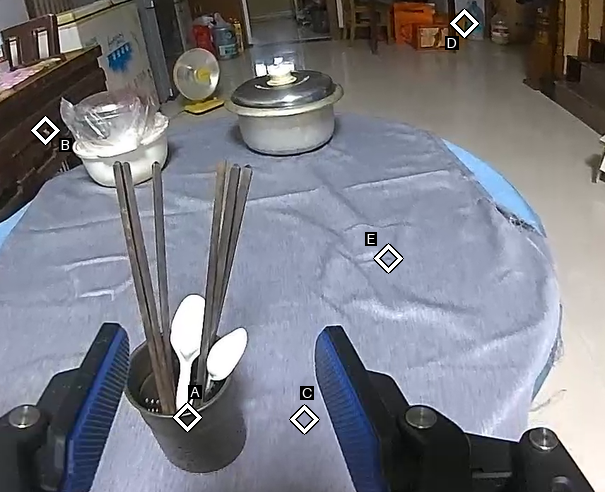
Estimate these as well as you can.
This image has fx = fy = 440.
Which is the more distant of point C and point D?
Point D
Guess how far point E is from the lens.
About 20.9 inches
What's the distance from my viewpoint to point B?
About 32.2 inches
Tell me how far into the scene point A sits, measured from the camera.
About 10.3 inches
